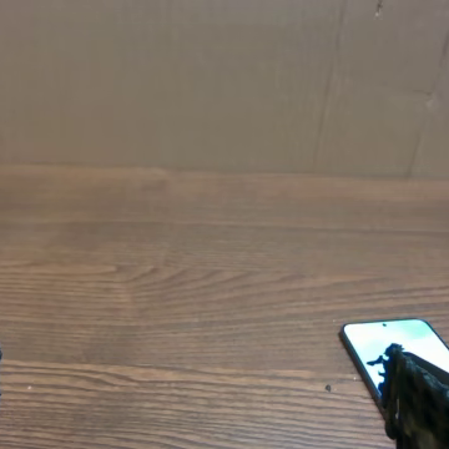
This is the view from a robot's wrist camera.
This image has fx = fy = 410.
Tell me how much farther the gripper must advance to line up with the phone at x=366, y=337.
Roughly 7.0 in.

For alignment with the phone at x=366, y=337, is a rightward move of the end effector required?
Yep.

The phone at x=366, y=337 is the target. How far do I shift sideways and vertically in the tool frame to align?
Right: 5.4 in; down: 5.8 in.

